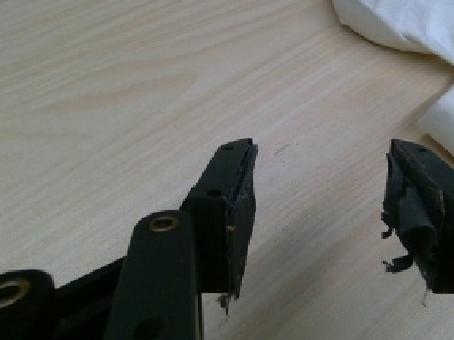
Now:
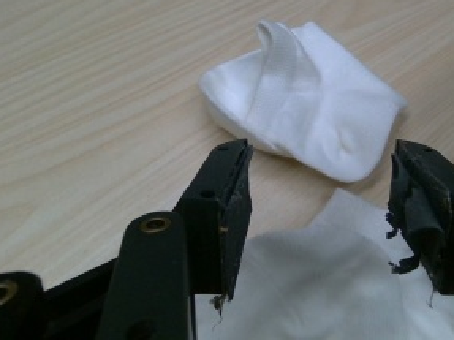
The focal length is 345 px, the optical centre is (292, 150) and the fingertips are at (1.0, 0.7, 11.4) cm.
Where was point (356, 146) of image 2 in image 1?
out of view
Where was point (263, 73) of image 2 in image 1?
out of view
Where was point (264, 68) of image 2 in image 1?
out of view
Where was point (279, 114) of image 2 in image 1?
[404, 10]
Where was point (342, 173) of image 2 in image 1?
out of view
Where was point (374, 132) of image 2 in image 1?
out of view
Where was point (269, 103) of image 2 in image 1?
[394, 2]
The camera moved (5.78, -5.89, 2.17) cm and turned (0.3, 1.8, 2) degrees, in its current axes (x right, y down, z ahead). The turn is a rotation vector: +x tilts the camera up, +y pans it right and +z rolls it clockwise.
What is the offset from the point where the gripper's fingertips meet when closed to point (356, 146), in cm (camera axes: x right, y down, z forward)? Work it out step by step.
Match in image 1: out of view, so can't triangulate
Depth: about 16.9 cm
Right of the camera = (x - centre x) * depth / focal length = (356 - 292) * 16.9 / 345 = 3.1 cm
Down from the camera = (y - centre y) * depth / focal length = (146 - 150) * 16.9 / 345 = -0.2 cm
Offset = (right, down, depth) - fingertips = (3.1, -0.2, 16.9) - (1.0, 0.7, 11.4) = (2.1, -0.9, 5.5) cm
Would closing now pinch that exact spot? no
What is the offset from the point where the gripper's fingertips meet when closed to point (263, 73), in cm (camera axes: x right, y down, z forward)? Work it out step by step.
Match in image 1: out of view, so can't triangulate
Depth: about 17.3 cm
Right of the camera = (x - centre x) * depth / focal length = (263 - 292) * 17.3 / 345 = -1.5 cm
Down from the camera = (y - centre y) * depth / focal length = (73 - 150) * 17.3 / 345 = -3.9 cm
Offset = (right, down, depth) - fingertips = (-1.5, -3.9, 17.3) - (1.0, 0.7, 11.4) = (-2.5, -4.6, 5.9) cm
Would closing now pinch that exact spot? no
